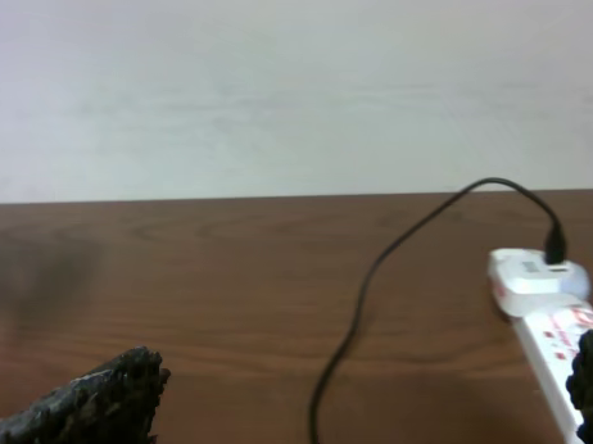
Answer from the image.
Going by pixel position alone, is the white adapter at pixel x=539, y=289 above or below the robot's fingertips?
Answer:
above
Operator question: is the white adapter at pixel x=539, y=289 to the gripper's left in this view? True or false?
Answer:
false
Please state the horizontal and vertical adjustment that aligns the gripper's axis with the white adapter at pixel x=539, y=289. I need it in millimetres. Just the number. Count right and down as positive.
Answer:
144, 107
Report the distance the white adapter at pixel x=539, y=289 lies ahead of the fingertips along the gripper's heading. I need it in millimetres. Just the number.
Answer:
207
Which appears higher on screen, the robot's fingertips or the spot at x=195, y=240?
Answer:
the spot at x=195, y=240
